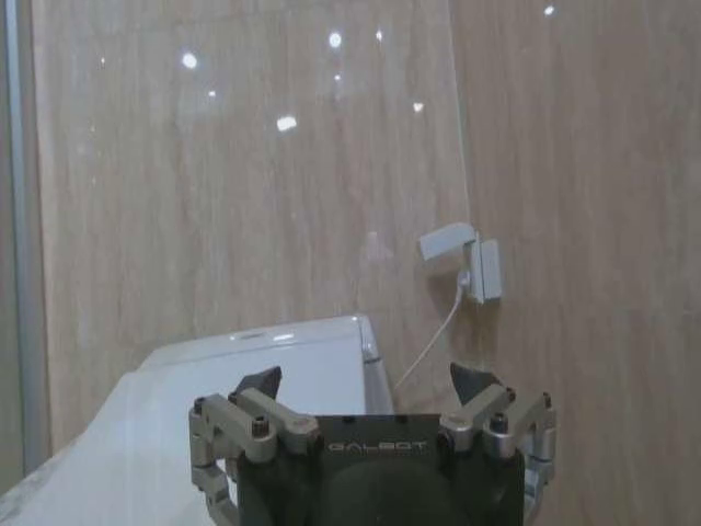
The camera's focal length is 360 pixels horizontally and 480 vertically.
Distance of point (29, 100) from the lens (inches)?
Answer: 34.6
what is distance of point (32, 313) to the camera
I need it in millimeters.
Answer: 842
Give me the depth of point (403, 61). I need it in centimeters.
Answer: 88.8
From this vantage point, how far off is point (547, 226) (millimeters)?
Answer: 535
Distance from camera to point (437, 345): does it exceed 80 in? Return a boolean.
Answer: false
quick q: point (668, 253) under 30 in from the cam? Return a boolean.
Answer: true
